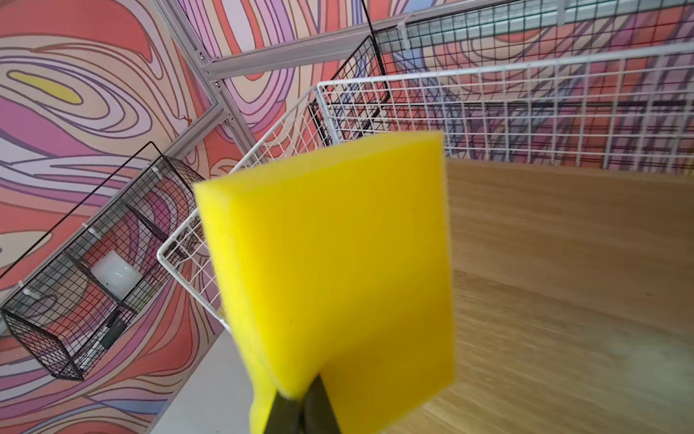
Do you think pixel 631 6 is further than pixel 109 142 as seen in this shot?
No

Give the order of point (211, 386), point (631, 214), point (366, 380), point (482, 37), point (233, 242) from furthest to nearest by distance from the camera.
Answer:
point (211, 386) > point (482, 37) > point (631, 214) > point (366, 380) > point (233, 242)

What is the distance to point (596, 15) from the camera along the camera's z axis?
314 millimetres

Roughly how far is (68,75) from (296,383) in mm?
671

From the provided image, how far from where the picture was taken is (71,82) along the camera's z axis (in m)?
0.488

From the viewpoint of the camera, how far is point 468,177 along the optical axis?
261 mm

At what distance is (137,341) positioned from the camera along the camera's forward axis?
2.175ft

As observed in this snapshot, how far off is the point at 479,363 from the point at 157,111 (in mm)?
691

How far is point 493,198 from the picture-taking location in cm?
24.1

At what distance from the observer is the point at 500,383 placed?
16.7 centimetres

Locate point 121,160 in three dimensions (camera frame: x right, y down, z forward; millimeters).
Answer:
(-446, -105, 575)

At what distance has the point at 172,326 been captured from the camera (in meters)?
0.727

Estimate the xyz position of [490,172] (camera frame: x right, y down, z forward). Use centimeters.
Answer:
(10.2, -3.1, 25.8)

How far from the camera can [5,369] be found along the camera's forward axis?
480 millimetres

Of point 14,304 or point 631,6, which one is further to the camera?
point 14,304

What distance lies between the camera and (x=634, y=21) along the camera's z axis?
32.1 centimetres

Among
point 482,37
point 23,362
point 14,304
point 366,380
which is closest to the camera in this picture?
point 366,380

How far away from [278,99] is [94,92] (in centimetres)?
34.4

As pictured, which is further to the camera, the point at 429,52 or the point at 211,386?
the point at 211,386

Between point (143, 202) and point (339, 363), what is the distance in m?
0.666

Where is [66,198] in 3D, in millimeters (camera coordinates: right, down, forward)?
(-504, -32, 511)

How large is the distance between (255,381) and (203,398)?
2.355ft

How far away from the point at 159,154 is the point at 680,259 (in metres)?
0.726
